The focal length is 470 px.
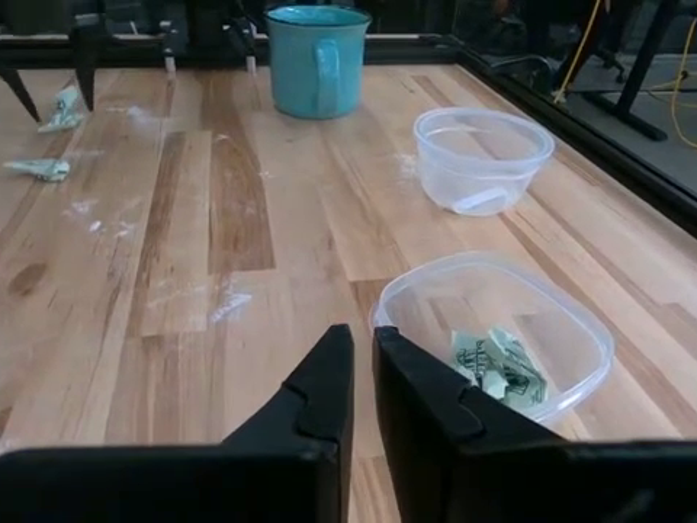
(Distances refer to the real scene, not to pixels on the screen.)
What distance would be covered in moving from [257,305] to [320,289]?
4.0 centimetres

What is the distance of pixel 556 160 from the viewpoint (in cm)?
46.4

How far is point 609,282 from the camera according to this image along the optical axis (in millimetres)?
320

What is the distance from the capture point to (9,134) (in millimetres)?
436

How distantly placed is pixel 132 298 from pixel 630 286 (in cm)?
31.8

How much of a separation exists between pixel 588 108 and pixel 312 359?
335.6cm

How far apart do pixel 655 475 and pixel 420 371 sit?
0.045 metres

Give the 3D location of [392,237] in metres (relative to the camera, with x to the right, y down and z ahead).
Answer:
(0.031, -0.017, 0.344)

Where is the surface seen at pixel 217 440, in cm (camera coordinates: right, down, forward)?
(-5.9, 8.0, 20.6)

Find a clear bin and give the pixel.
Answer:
(497,337)

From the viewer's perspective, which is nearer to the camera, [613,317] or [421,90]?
[613,317]

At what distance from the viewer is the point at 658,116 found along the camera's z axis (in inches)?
112.40

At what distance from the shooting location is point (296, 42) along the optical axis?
46.1 centimetres

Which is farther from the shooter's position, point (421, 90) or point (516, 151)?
point (421, 90)

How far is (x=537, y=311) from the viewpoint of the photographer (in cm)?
29.3

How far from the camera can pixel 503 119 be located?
40.1 centimetres

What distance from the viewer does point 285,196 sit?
1.241 ft

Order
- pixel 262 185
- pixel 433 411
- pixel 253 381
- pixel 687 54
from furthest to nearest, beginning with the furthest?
pixel 687 54 > pixel 262 185 > pixel 253 381 > pixel 433 411
